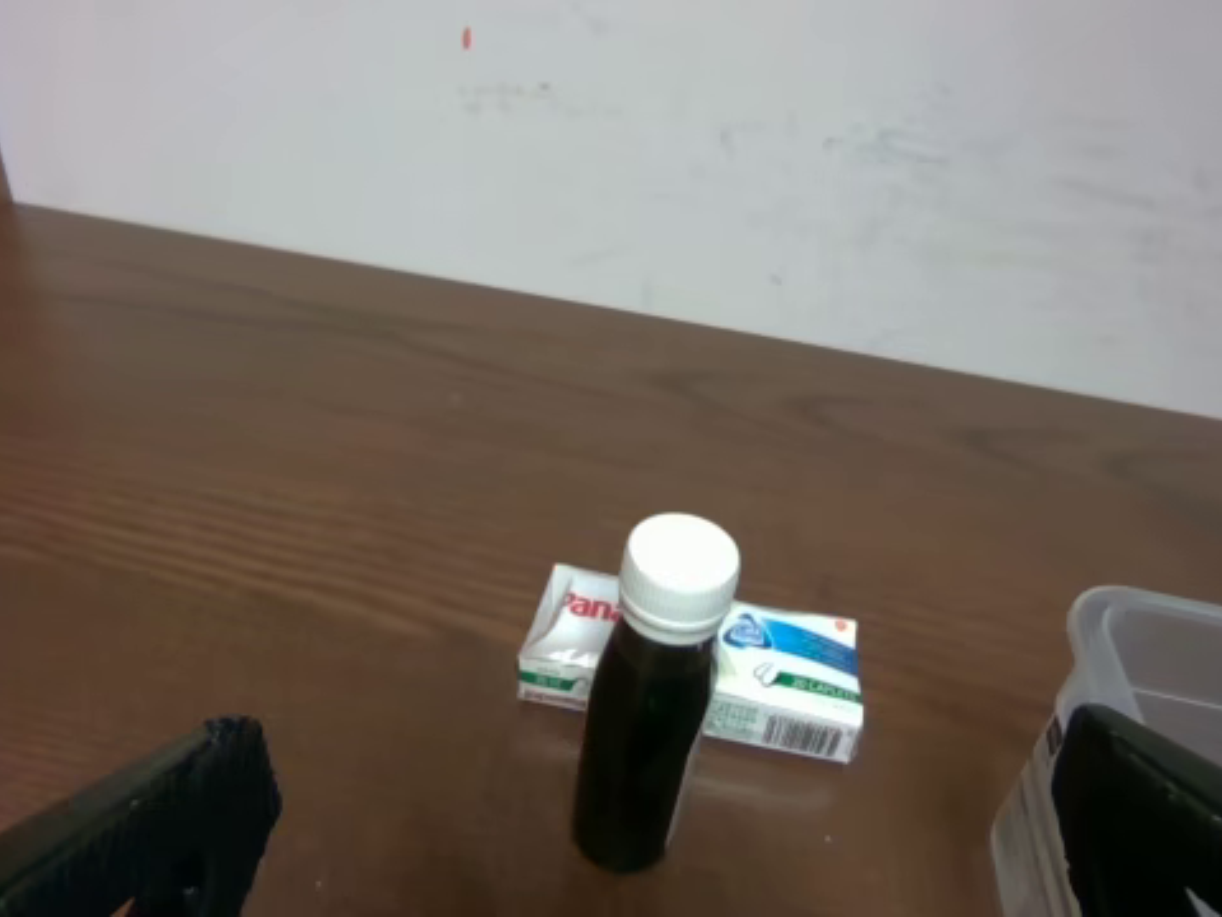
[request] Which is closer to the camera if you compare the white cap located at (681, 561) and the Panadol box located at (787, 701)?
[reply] the white cap
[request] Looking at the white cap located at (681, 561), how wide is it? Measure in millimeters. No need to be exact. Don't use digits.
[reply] twenty-nine millimetres
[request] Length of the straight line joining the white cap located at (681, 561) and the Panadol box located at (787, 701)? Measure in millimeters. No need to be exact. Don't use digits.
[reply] one hundred millimetres
